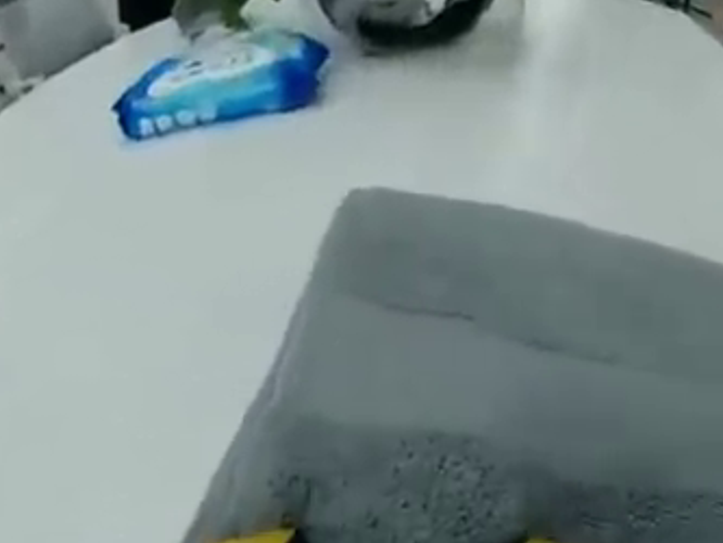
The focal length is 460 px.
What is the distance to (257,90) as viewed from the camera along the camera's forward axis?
1.047 ft

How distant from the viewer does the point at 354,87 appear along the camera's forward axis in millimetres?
376

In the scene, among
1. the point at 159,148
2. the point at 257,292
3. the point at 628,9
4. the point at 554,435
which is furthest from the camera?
the point at 628,9

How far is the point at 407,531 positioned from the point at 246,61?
0.355 meters

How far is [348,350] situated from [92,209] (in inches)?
9.26

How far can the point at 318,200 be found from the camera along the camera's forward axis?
0.249 metres

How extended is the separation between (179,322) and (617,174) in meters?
0.268

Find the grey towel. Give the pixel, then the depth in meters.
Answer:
(598, 413), 0.120 meters

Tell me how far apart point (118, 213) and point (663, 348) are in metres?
0.301

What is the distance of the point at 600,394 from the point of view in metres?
0.125

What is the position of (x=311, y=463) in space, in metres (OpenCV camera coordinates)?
(-0.015, 0.054, 0.123)

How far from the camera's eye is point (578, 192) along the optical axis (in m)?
0.246

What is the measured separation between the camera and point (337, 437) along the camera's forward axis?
127mm

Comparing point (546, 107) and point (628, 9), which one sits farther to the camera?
point (628, 9)

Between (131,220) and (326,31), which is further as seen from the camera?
(326,31)

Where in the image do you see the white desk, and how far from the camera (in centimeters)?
(59,348), 18.8 centimeters

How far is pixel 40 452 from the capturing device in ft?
0.483

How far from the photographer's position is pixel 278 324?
185mm

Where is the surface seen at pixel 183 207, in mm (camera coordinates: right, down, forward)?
(-106, -41, 260)
